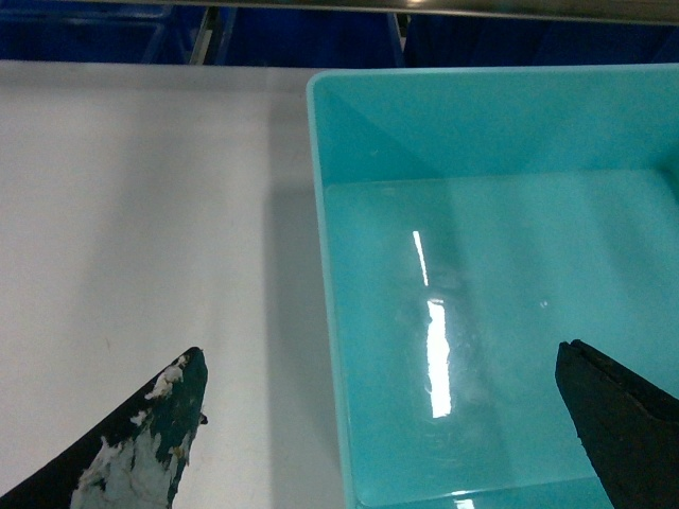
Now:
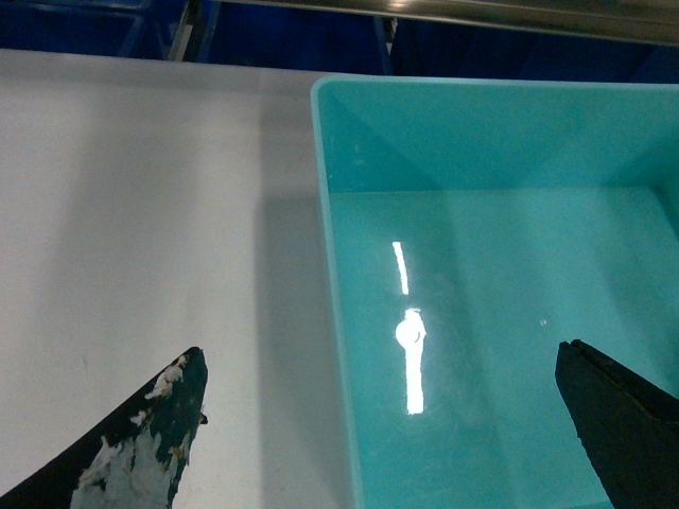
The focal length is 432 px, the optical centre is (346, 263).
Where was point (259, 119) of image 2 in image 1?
[268, 116]
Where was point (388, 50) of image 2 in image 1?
[402, 44]
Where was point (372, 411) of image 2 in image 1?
[375, 389]
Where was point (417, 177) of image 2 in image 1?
[418, 166]
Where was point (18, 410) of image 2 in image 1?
[53, 387]
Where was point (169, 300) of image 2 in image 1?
[184, 287]
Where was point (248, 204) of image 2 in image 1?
[258, 196]
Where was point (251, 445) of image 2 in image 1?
[261, 420]
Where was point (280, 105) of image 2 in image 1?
[288, 102]
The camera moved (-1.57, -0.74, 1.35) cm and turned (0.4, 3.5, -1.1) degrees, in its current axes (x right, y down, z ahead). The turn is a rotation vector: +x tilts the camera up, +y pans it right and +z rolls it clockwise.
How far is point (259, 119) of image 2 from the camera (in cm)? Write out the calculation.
In image 1: (268, 116)
Lens distortion: small
With the camera's turn undone = (268, 116) rotated by (-0.4, -3.5, 1.1) degrees = (243, 116)
Shift in x = 243 - 259 = -16 px
Pixels from centre = 243 - 346 = -103 px
Depth = (focal length · move right - pixels from centre · move ahead) / shift = (432 · (-1.57) - (-103) · 1.35) / (-16) = (-678.24 - (-139.05)) / (-16) = -539.19 / (-16) = 33.7 cm
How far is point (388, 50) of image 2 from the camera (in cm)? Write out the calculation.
In image 1: (402, 44)
Lens distortion: small
With the camera's turn undone = (402, 44) rotated by (-0.4, -3.5, 1.1) degrees = (379, 50)
Shift in x = 379 - 388 = -9 px, too small to triangulate
Depth ≈ 85.0 cm
